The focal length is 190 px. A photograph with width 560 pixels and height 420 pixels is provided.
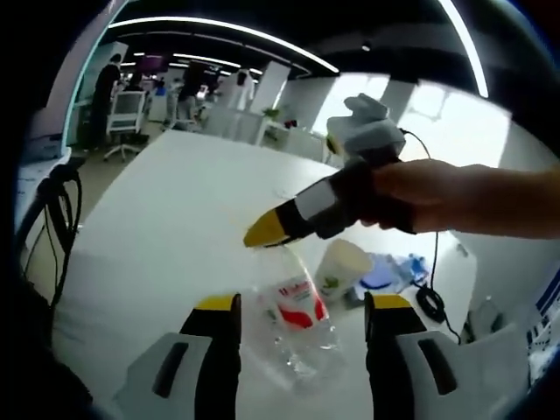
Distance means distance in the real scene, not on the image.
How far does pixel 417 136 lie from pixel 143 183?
307.7 centimetres

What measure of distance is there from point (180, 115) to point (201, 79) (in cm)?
98.8

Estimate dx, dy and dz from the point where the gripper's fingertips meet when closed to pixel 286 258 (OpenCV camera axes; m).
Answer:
(-0.009, -0.008, 0.060)

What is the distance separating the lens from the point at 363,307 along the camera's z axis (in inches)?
10.85

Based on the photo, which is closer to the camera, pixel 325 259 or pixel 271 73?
pixel 325 259

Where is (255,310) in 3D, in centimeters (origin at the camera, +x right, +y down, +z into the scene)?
(-5.4, 11.8, 20.9)

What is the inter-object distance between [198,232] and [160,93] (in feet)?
17.187

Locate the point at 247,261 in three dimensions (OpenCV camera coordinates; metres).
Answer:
(-0.078, 0.069, 0.275)

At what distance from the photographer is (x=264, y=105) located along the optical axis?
4682mm

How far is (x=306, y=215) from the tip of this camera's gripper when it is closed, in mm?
56

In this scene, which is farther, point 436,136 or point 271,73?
point 271,73

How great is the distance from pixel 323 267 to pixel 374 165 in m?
0.157

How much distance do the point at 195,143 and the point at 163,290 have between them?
67.4cm

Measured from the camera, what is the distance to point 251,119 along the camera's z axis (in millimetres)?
1310

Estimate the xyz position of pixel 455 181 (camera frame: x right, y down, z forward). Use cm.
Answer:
(12.9, -2.9, 11.0)

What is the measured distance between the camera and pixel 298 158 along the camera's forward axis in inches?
42.44

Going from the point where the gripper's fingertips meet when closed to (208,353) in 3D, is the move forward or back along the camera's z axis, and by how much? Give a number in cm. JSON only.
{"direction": "back", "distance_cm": 7.3}

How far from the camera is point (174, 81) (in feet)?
9.848

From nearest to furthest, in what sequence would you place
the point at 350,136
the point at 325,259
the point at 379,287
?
1. the point at 350,136
2. the point at 325,259
3. the point at 379,287

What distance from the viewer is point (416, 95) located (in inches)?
81.55

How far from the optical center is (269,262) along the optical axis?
0.181m

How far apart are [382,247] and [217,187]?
19.00 inches

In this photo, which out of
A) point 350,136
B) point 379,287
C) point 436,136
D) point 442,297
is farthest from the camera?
point 436,136

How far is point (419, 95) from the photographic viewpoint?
80.09 inches

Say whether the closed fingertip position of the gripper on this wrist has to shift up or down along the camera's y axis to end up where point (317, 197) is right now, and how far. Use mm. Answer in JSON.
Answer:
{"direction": "up", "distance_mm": 65}

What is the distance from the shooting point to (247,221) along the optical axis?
36.0cm

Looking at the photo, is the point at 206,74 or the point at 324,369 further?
the point at 206,74
